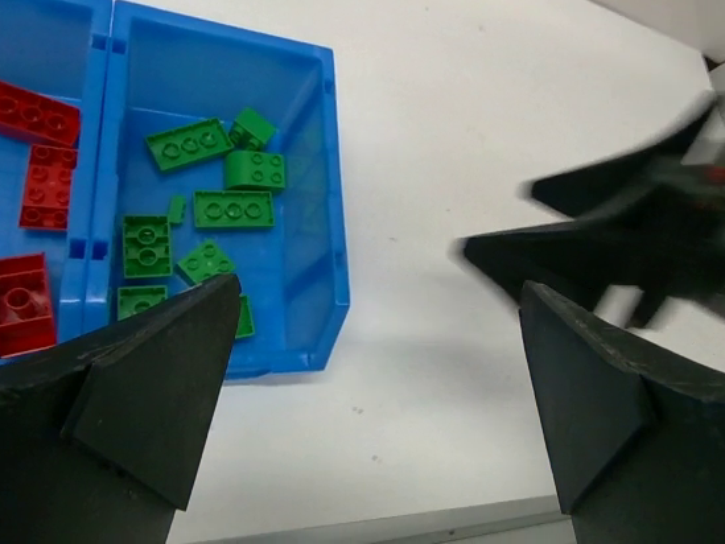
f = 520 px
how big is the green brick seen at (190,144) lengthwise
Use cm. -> Around 6.2 cm, longest side.
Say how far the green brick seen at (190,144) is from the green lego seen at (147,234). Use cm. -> ~8.7 cm
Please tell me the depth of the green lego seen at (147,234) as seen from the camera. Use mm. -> The green lego seen at (147,234) sits about 384 mm away.
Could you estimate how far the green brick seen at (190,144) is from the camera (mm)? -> The depth is 426 mm.
